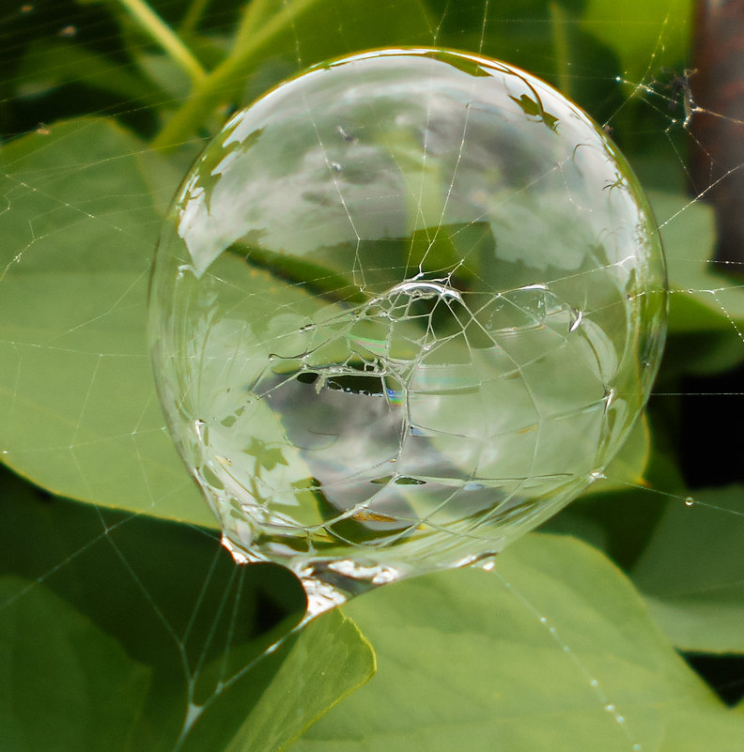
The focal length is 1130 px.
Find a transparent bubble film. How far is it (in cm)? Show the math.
Position in the image: (402, 315)
Edge pixels: (252, 560), (541, 83)
Size in pixels = sqrt((541 - 252)**2 + (560 - 83)**2) = 558 px
Actual size ~ 5.1 cm
Depth = focal length * actual size / size in pixels = 1130 * 5.1 / 558 = 10.3 cm
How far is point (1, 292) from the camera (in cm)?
14.9
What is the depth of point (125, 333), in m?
0.147
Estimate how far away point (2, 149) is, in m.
0.151
